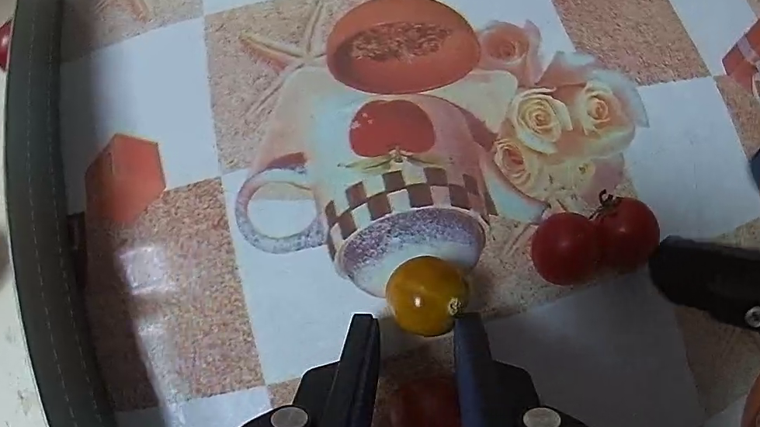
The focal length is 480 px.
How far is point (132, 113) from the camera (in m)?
0.141
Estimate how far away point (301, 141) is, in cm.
14.5
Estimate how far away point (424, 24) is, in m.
0.163
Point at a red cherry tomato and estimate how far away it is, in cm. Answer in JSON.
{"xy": [568, 239], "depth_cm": 12.9}
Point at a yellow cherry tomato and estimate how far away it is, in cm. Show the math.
Location: (426, 292)
Edges: (403, 327), (447, 262)
Span in pixels = √((447 - 403)² + (327 - 262)²) = 78 px
Actual span ≈ 2.1 cm
Distance from the camera = focal length × actual span / span in pixels = 480 × 2.1 / 78 = 12.9 cm
